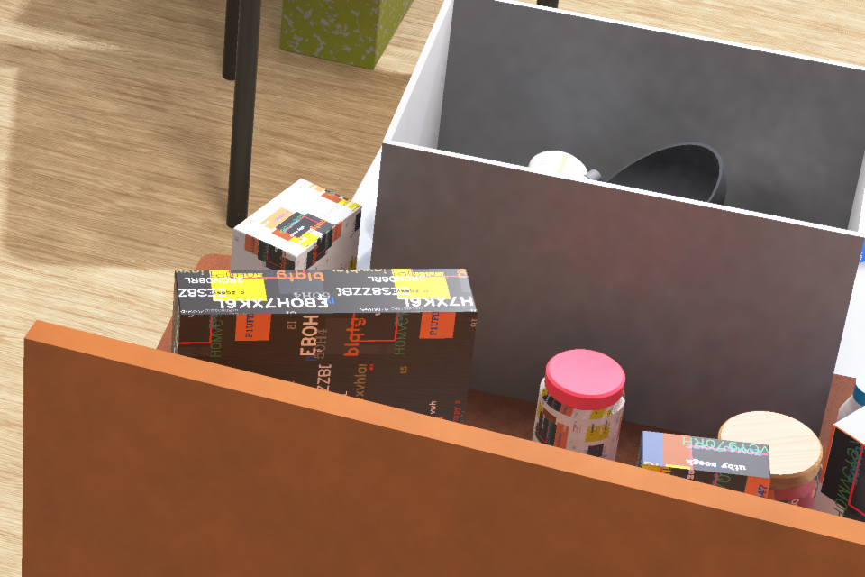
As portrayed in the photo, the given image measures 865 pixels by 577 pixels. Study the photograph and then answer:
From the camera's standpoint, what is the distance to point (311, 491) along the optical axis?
1634mm

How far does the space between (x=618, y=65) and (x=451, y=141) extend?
0.174 metres

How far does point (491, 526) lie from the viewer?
5.285ft

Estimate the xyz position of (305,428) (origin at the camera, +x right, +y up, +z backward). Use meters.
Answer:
(-0.075, -0.083, -1.608)

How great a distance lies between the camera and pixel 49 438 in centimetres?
166.7

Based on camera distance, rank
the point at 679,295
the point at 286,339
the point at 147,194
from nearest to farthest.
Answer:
the point at 286,339 → the point at 679,295 → the point at 147,194

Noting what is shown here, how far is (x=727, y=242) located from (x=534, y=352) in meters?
0.196

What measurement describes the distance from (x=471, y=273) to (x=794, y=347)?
0.263 metres

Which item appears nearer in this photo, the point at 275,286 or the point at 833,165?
the point at 275,286

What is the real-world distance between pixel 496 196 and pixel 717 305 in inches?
7.68

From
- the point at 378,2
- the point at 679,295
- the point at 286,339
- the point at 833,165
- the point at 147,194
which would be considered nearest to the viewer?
the point at 286,339

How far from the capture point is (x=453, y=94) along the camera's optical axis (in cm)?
237.4

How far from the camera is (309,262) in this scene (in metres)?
2.121

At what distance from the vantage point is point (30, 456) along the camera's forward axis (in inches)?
66.10

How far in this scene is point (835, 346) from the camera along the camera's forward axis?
212.9 centimetres

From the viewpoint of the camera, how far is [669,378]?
2180mm

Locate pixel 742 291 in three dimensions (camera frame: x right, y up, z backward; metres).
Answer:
(0.243, -0.002, -2.119)

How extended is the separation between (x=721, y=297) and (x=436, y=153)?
0.251m

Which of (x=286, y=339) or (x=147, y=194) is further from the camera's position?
(x=147, y=194)

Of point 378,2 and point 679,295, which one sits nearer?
point 679,295

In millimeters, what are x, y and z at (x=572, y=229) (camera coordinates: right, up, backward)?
(110, 46, -2120)

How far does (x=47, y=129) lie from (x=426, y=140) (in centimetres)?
154.9

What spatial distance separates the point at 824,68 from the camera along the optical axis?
7.490 ft
